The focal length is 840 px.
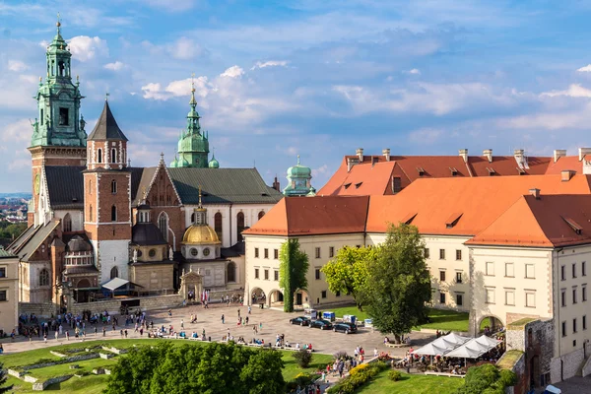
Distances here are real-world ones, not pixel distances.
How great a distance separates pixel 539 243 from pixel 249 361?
82.7 ft

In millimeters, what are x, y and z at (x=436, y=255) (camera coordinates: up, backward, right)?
(-5505, -78750, 13276)

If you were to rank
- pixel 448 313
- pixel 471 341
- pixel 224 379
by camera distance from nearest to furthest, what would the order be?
1. pixel 224 379
2. pixel 471 341
3. pixel 448 313

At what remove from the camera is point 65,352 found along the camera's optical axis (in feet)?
217

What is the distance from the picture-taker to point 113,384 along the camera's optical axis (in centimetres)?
4850

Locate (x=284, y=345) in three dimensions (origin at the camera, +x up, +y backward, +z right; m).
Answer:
(-11.47, -64.88, -0.88)

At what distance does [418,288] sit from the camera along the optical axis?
65.1m

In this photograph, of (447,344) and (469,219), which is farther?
(469,219)

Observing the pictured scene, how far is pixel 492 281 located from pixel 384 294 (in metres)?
8.34

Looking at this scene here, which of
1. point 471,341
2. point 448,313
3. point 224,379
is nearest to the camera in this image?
point 224,379

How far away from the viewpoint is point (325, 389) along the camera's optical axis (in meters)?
53.3

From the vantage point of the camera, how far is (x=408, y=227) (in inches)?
2749

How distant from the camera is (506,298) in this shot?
208 feet

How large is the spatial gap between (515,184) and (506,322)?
19.2m

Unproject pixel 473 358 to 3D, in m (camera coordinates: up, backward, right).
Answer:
(-10.51, -54.72, 11.60)

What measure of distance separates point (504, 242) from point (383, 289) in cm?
986

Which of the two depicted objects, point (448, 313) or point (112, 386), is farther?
point (448, 313)

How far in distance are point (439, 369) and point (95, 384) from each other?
2327 cm

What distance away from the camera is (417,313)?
64562 millimetres

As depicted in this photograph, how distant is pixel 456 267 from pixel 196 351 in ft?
116

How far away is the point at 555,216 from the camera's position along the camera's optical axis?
6538 cm

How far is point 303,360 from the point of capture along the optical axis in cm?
5803

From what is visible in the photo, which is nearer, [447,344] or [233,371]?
[233,371]
